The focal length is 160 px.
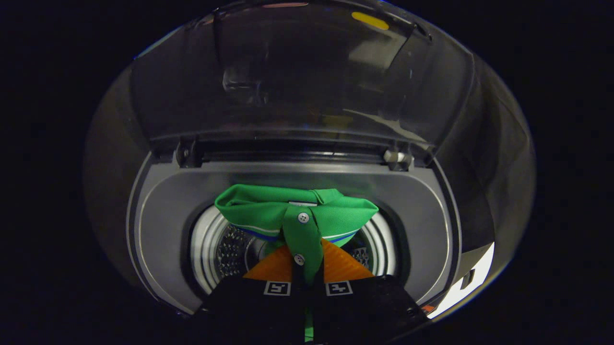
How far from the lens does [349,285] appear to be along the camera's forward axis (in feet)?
0.20

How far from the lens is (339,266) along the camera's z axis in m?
0.09

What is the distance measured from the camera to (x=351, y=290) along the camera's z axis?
0.185 feet
